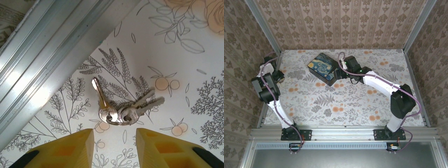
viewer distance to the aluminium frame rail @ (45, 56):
0.111 metres
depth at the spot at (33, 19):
0.121 metres
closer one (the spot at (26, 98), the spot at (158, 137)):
The spot at (158, 137)
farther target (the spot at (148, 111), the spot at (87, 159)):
The spot at (148, 111)
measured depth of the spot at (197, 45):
0.105 metres
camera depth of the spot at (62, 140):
0.074 metres
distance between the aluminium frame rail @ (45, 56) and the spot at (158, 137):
0.103 metres
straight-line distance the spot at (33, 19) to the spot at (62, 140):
0.110 metres
